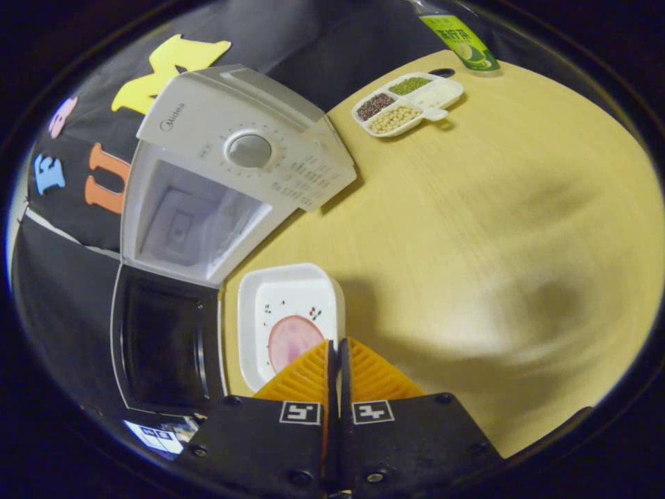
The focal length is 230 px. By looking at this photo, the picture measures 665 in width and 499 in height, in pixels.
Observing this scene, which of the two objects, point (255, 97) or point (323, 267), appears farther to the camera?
point (323, 267)

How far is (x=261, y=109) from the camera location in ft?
0.485

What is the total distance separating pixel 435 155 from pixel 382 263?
0.135 m

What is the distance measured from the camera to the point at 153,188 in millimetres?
221

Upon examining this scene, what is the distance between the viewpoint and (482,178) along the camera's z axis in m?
0.148

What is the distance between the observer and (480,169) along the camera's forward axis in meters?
0.151

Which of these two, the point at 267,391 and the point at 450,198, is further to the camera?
the point at 450,198

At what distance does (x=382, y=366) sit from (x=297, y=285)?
0.368 feet

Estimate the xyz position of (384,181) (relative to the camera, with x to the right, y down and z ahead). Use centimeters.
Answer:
(5.6, -8.2, 22.3)

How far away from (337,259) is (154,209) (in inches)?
12.41

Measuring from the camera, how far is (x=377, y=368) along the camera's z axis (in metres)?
0.103

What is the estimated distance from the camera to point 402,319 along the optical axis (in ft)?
0.532

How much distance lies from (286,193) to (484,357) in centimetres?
25.0

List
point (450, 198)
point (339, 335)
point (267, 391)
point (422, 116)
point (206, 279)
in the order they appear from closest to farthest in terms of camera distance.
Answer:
point (267, 391)
point (339, 335)
point (450, 198)
point (422, 116)
point (206, 279)

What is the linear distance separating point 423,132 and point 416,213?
0.123 metres

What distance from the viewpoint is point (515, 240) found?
4.65 inches

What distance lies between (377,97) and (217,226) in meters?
0.380

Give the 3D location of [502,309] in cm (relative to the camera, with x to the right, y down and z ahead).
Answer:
(11.4, 4.4, 11.1)

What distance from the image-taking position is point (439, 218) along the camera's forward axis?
168 millimetres

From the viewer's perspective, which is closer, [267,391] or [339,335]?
[267,391]

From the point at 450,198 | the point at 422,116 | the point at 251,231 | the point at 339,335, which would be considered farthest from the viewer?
the point at 251,231

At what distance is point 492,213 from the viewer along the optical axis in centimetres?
13.6

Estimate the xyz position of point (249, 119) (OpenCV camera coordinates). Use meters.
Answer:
(-0.069, -0.125, 0.148)
